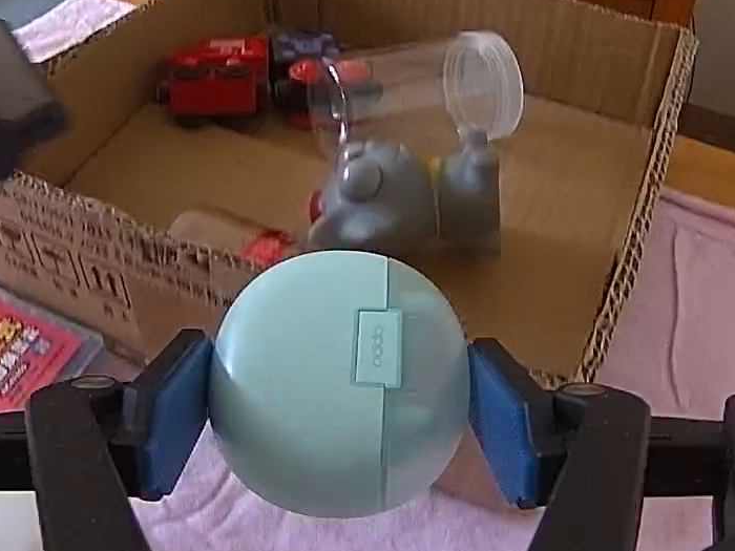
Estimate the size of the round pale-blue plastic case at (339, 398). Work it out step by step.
Real size ≈ 4.5 cm
Endpoints: (339, 251), (339, 518)
Apparent size = 518 − 251 = 267 px
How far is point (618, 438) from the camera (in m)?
0.081
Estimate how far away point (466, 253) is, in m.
0.314
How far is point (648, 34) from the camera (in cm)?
37.4
